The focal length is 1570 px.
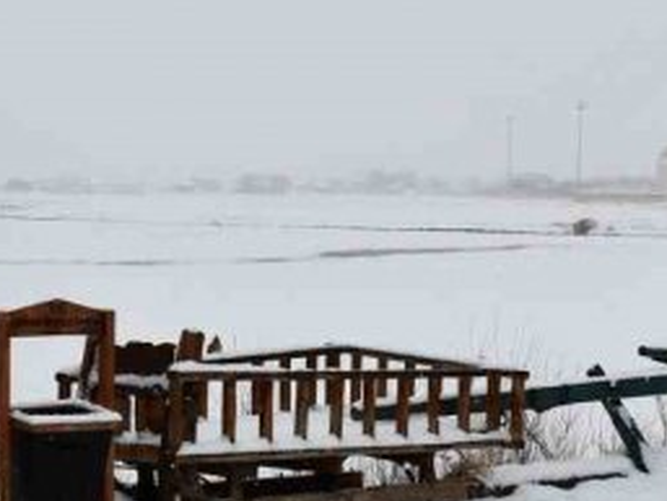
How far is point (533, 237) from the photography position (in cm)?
6794

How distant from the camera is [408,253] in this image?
54.3 m

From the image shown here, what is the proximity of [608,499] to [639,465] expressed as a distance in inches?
30.8

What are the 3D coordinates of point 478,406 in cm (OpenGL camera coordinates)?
(91, -97, -977)

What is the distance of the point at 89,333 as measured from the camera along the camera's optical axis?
7738 millimetres

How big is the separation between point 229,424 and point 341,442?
1.87 ft

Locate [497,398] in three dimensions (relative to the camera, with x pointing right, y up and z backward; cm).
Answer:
(89, -80, -852)

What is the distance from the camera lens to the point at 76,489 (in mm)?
7333

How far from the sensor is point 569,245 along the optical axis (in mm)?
59362

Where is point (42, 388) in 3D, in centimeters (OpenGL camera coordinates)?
(-379, -180, -2157)

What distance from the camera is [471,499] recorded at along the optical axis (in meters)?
8.49

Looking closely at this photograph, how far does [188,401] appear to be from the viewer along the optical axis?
7907 millimetres

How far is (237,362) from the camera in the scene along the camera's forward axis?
862 cm

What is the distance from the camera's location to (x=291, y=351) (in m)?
9.01
